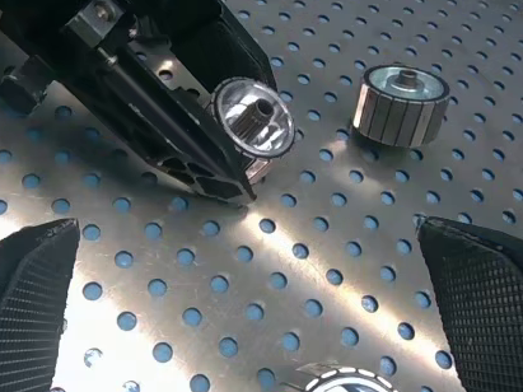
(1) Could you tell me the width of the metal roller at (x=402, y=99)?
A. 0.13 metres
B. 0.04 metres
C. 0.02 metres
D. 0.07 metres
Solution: B
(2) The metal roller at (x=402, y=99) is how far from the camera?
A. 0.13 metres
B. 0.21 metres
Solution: B
